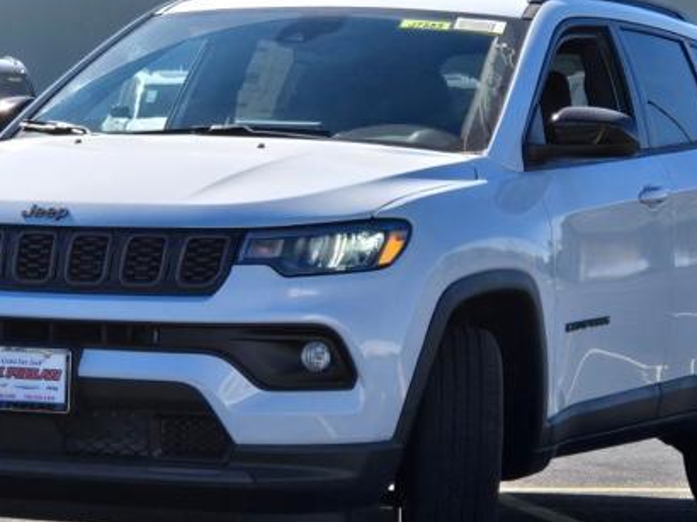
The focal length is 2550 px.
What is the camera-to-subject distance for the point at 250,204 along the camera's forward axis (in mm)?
6439

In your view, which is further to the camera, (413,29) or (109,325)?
(413,29)

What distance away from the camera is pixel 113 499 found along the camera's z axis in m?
6.44

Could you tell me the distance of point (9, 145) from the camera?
24.3 feet

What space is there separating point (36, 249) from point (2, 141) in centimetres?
123

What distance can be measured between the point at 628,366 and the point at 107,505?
218 centimetres

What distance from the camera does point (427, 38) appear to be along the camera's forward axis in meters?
7.84

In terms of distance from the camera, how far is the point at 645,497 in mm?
9592

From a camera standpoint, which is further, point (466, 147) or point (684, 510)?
point (684, 510)

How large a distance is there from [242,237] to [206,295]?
0.17 metres

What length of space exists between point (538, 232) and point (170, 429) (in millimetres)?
1414

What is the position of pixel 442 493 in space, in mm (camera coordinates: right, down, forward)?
(251, 620, 6778)

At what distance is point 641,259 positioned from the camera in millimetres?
8048

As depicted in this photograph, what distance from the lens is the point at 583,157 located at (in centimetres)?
768

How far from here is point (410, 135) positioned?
24.3ft

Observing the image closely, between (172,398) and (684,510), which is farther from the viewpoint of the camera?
(684,510)

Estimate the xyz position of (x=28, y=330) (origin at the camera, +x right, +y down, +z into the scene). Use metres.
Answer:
(-0.81, 0.18, 6.45)

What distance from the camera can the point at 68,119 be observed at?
26.0 feet

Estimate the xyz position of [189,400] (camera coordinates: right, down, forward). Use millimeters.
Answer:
(-395, 347, 6334)

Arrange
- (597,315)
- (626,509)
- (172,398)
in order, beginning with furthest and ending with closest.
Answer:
(626,509), (597,315), (172,398)

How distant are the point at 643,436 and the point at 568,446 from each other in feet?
2.14

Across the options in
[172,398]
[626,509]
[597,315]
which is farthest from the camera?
[626,509]

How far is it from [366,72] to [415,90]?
0.60 feet
